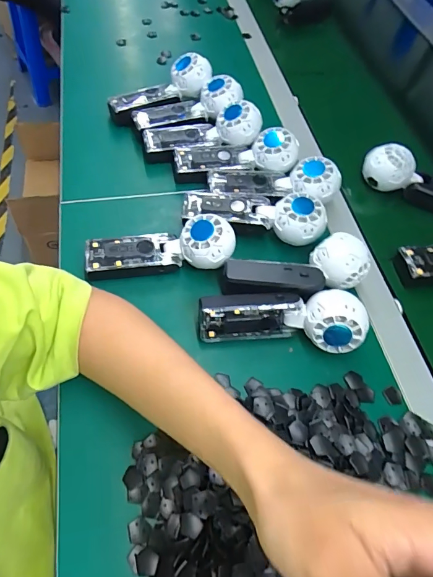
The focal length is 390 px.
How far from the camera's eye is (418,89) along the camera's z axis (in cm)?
129.8

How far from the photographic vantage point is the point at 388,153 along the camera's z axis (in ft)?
1.74

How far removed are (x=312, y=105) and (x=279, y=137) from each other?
8.01 inches

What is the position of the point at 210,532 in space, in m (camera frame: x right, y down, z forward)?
(-0.006, 0.195, 0.331)

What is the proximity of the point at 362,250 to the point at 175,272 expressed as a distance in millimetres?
210

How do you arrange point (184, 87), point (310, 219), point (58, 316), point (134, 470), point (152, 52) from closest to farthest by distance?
1. point (58, 316)
2. point (134, 470)
3. point (310, 219)
4. point (184, 87)
5. point (152, 52)

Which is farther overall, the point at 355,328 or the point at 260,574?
the point at 355,328

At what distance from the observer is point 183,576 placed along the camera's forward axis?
0.32 metres

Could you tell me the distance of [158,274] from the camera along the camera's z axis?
0.46m

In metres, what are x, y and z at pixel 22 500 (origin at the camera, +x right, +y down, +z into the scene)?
(-0.205, 0.221, 0.413)

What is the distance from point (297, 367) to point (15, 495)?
0.32 m

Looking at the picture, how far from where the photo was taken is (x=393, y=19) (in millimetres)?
1492

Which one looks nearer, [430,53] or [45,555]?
[45,555]

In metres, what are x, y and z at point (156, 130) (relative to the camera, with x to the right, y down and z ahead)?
(-0.086, -0.228, 0.530)

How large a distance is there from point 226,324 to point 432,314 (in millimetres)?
299

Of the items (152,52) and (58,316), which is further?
(152,52)

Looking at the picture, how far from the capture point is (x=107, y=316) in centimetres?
32.2

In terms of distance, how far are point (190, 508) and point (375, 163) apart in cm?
47.6

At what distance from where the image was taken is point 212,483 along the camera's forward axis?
350 millimetres

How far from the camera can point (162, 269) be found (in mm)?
441

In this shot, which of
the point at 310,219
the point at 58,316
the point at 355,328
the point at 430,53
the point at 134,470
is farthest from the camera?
the point at 430,53

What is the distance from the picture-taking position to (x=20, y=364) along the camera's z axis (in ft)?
1.05

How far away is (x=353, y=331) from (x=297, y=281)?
0.243ft
